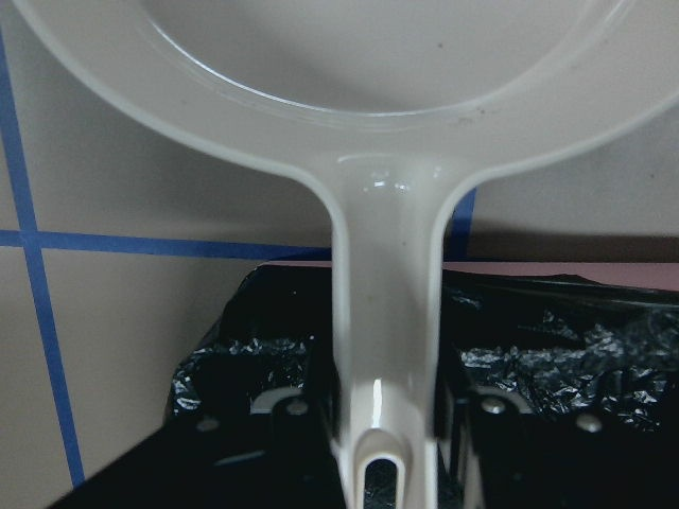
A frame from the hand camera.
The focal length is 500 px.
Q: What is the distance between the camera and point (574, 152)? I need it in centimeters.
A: Looks like 13.4 cm.
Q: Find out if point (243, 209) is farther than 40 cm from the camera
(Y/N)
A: N
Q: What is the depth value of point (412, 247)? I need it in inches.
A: It's about 5.7 in away.
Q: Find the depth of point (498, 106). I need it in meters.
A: Around 0.176 m.
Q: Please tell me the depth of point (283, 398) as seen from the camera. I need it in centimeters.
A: 10.9 cm from the camera.
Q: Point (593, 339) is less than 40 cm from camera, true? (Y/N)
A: Y
